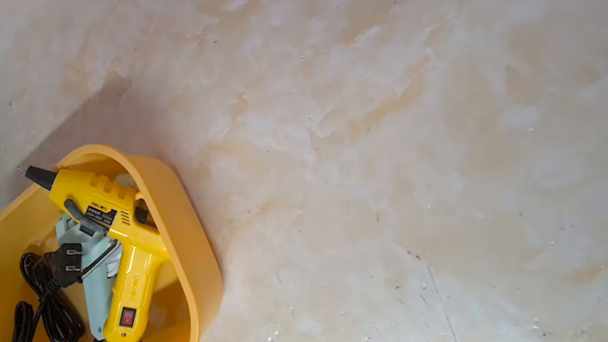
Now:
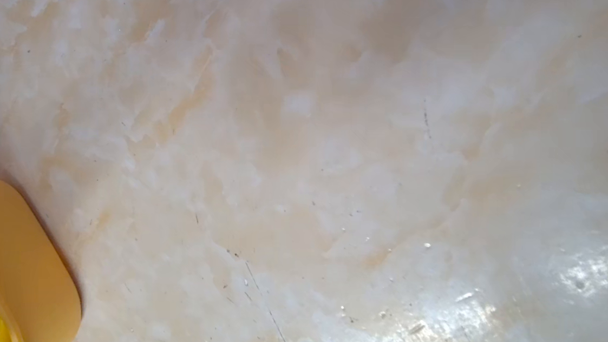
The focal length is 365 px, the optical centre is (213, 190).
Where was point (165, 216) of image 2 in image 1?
[341, 211]
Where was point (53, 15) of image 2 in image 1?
[251, 11]
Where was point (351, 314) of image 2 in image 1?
[546, 327]
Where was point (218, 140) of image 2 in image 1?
[420, 144]
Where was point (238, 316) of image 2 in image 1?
[408, 318]
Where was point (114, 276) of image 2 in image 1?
[266, 265]
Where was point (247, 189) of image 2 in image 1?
[444, 194]
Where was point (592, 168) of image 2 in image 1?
out of view
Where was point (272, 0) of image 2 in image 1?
[508, 20]
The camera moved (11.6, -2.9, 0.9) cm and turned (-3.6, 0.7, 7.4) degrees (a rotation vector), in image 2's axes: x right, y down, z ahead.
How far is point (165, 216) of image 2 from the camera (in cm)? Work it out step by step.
Match in image 1: (341, 211)
Lens distortion: small
With the camera's turn undone = (341, 211) rotated by (3.6, -0.7, -7.4) degrees = (336, 172)
Disparity in x = 336 - 165 = 171 px
Pixels from centre = 336 - 213 = 123 px
Depth = (focal length * move right - pixels from centre * move ahead) / disparity = (365 * 11.6 - 123 * 0.9) / 171 = (4234 - 110.7) / 171 = 4123.3 / 171 = 24.1 cm
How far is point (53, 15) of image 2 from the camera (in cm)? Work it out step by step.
Match in image 1: (251, 11)
Lens distortion: small, but non-square pixels can throw off triangulation
Depth by eye ≈ 24.7 cm
